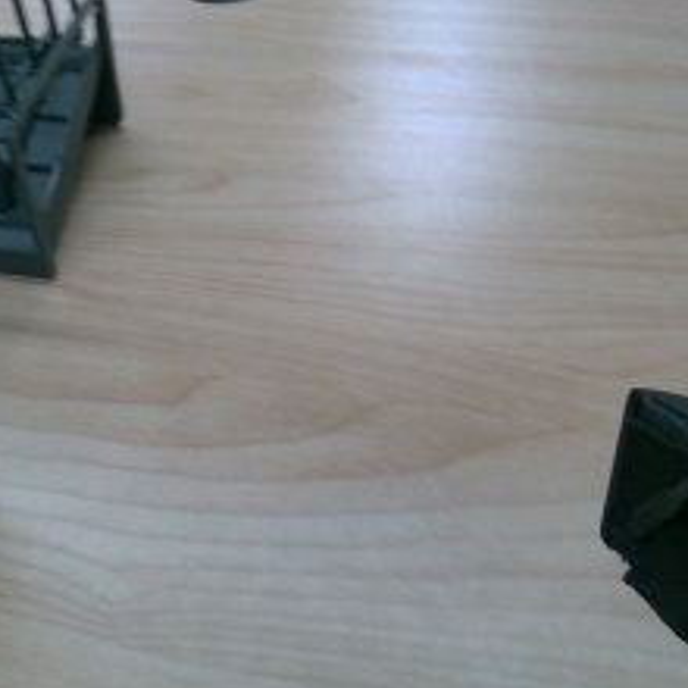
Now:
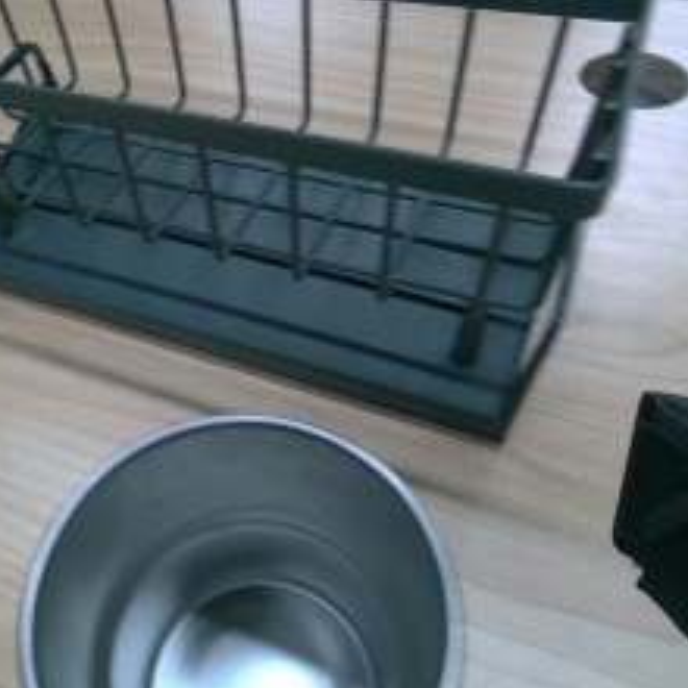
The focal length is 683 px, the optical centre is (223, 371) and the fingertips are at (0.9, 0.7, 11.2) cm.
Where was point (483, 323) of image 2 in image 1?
[15, 173]
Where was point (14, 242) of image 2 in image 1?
out of view
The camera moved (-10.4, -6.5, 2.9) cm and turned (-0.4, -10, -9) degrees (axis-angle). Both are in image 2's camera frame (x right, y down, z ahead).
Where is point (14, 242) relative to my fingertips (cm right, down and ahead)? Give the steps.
In image 1: out of view, so can't triangulate
Estimated depth ≈ 28.3 cm
Right of the camera = (x - centre x) · depth / focal length = (14 - 223) · 28.3 / 683 = -8.7 cm
Down from the camera = (y - centre y) · depth / focal length = (242 - 371) · 28.3 / 683 = -5.3 cm
Offset = (right, down, depth) - fingertips = (-8.7, -5.3, 28.3) - (0.9, 0.7, 11.2) = (-9.6, -6.0, 17.1) cm
Between the fingers? no
